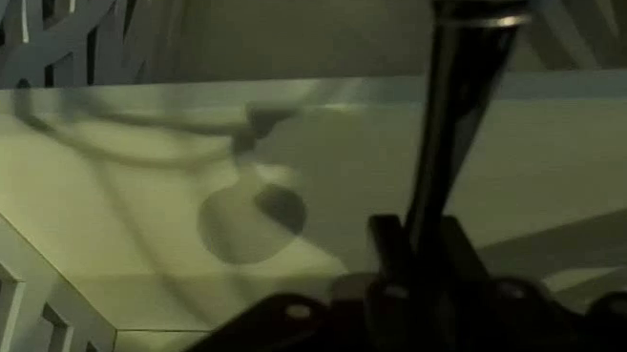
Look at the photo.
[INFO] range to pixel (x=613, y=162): 250 millimeters
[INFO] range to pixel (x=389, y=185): 270 millimeters
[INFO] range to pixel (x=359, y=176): 266 millimeters
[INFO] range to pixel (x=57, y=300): 359 millimeters
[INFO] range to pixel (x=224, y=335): 113 millimeters
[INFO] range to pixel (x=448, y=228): 159 millimeters
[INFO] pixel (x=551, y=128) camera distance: 234 millimeters
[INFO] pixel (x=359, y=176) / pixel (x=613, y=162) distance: 90 millimeters
